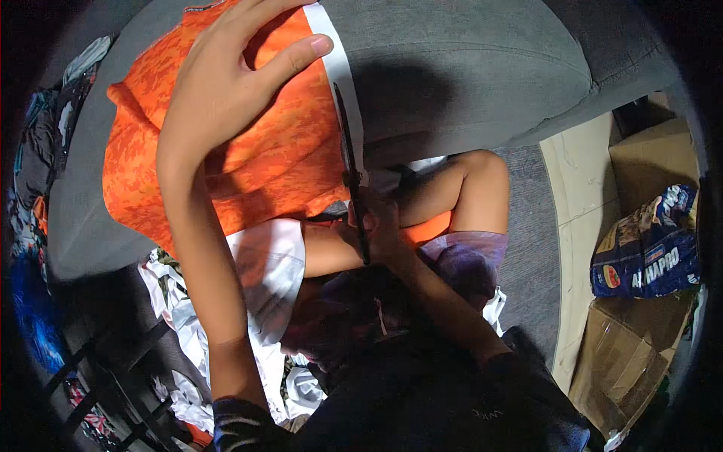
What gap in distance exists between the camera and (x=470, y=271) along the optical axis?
40.1 cm

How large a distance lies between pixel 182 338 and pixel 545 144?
1.18 metres

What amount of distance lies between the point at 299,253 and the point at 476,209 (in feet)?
1.09

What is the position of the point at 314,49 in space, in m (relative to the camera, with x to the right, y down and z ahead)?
(-0.029, -0.110, 0.106)

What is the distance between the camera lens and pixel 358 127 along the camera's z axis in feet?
0.56

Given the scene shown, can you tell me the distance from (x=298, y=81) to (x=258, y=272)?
0.32 m

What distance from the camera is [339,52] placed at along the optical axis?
119 mm

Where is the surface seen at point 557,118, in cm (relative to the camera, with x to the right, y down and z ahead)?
(30.9, -17.7, 23.1)

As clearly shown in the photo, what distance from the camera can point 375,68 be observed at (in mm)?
131

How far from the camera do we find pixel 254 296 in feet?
1.17

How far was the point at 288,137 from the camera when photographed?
0.556ft

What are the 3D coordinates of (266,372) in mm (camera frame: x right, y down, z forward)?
(-246, 366, 481)

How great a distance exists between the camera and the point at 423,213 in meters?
0.46

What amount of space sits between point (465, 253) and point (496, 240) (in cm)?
7.1

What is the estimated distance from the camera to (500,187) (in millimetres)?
383

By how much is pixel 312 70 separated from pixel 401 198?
358mm

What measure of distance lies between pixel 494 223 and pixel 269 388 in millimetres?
667

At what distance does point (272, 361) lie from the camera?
19.14 inches
